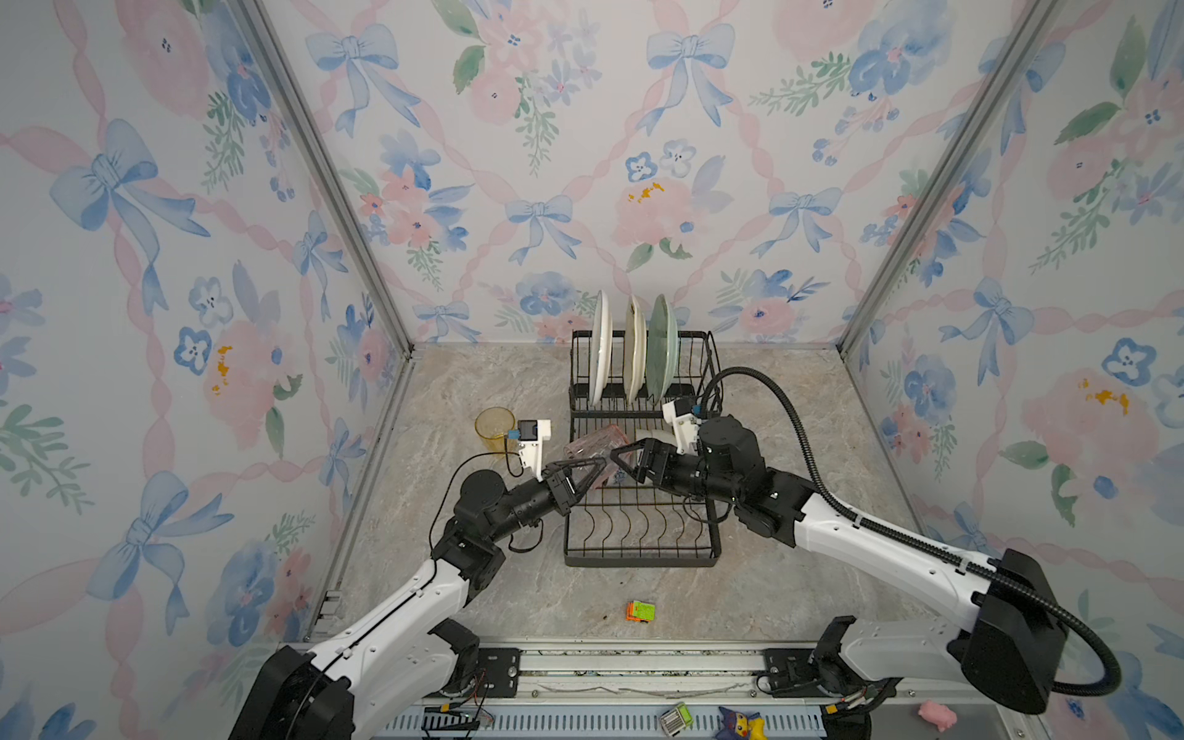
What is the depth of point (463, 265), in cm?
107.8
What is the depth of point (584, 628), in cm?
80.2
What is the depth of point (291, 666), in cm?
42.5
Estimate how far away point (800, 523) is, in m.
0.54
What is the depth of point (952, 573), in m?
0.45
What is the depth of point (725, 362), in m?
1.21
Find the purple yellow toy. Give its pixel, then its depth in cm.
(754, 723), 69.3 cm
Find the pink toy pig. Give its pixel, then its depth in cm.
(944, 718), 69.8 cm
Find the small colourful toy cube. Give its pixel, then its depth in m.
(636, 610), 0.793 m
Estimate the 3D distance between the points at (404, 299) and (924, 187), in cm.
117.5
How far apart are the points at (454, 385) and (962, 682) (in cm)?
104.5
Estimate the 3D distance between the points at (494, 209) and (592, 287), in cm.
28.6
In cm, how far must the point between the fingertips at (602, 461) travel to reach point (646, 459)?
8.9
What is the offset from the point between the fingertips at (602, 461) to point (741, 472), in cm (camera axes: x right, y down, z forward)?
17.5, -0.7, -13.9
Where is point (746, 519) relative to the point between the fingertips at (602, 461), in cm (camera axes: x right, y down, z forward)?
18.1, 5.3, -13.9
